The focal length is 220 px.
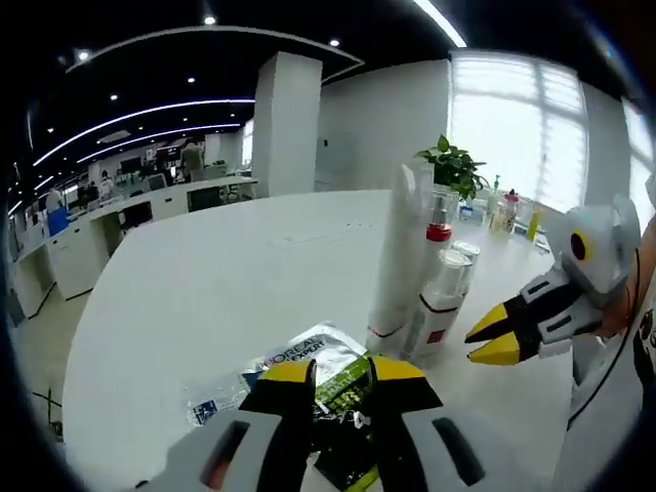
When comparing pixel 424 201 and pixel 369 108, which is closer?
pixel 424 201

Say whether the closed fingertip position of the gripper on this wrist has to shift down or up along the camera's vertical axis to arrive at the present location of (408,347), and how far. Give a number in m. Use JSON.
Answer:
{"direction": "down", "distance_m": 0.036}

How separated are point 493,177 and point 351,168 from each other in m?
1.915

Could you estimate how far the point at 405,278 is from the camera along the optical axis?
6.52 inches

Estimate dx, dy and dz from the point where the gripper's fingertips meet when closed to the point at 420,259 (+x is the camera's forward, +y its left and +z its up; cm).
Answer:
(4.4, -7.0, 5.0)

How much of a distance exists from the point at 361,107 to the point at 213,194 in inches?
90.30

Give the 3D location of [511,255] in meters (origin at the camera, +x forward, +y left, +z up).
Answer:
(0.483, -0.510, 0.010)

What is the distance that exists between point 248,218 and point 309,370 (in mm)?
631

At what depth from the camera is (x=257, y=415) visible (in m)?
0.053

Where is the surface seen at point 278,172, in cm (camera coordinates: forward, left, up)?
(234.1, 70.1, 101.5)

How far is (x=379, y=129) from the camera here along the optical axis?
2388mm

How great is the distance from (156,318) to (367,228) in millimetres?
528

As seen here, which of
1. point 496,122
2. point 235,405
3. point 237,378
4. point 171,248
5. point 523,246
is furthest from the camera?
point 496,122

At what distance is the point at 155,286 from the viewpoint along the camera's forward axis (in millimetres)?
274

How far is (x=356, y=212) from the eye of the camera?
2.471 ft

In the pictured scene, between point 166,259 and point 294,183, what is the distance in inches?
93.17

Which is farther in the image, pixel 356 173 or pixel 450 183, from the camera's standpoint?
pixel 356 173

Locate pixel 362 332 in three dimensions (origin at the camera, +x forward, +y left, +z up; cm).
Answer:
(23.7, -2.8, -8.4)

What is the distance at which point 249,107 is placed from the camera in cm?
380.7

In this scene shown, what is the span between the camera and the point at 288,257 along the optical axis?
402 mm

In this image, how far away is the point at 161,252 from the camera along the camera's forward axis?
39.3cm

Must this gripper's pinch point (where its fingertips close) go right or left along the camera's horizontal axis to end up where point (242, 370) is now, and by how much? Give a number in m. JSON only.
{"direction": "left", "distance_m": 0.089}

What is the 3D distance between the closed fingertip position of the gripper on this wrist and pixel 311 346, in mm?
97

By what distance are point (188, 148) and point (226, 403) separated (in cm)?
393.1

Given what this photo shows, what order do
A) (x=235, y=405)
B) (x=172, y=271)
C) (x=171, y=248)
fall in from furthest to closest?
(x=171, y=248), (x=172, y=271), (x=235, y=405)

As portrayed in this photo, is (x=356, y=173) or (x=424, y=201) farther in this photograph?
(x=356, y=173)

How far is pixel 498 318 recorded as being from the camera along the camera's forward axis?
15.1 cm
